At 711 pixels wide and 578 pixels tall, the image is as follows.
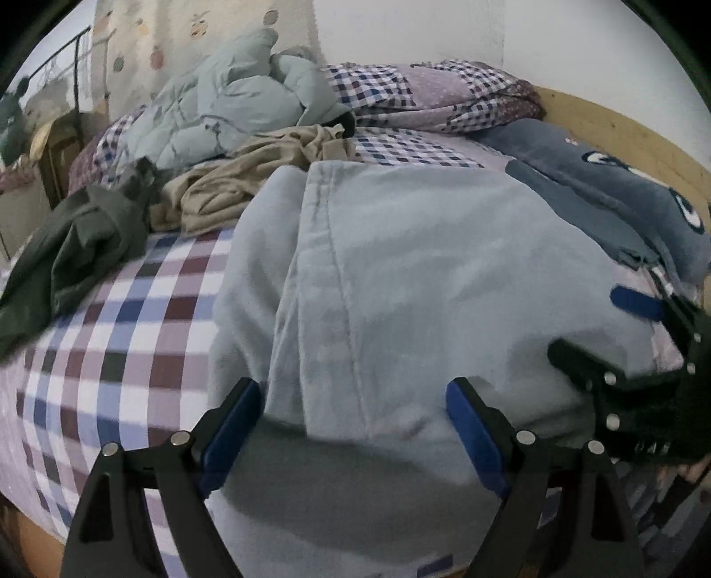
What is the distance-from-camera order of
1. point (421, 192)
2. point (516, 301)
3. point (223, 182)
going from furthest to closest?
1. point (223, 182)
2. point (421, 192)
3. point (516, 301)

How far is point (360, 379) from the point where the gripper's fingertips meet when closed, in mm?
20

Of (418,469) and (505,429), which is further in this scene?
(418,469)

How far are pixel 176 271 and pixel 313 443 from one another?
0.177 metres

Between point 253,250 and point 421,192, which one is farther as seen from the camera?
point 421,192

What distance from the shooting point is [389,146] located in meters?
0.549

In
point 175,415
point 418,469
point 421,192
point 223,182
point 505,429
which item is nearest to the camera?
point 505,429

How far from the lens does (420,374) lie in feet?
0.394

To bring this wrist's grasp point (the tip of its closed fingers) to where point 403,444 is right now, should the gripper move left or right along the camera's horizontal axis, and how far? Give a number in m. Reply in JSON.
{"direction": "right", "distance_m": 0.022}

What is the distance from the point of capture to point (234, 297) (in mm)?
134

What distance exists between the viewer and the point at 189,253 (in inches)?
8.21

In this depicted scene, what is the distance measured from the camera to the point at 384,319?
131 millimetres

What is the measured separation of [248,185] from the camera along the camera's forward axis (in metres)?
0.257

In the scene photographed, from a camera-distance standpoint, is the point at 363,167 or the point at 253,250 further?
the point at 363,167

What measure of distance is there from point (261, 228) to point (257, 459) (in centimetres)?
13.7

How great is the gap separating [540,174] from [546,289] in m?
0.512

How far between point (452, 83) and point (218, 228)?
0.965 meters

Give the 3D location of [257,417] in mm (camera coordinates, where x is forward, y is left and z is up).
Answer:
(102, 38, -45)

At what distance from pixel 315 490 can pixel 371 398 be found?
0.046 metres

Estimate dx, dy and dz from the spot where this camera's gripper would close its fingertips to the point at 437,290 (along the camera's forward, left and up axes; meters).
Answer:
(0.019, -0.050, 0.044)

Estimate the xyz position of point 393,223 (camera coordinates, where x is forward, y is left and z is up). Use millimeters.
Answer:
(178, -30, 57)

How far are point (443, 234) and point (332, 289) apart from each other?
0.096 meters

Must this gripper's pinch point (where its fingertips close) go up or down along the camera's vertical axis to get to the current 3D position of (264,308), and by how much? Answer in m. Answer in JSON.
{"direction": "up", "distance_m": 0.034}

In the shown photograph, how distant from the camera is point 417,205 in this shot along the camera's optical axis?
0.646 ft

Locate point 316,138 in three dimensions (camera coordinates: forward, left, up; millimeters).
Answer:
(323, 47, 233)

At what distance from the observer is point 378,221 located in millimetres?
179

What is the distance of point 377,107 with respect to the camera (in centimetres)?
68.3
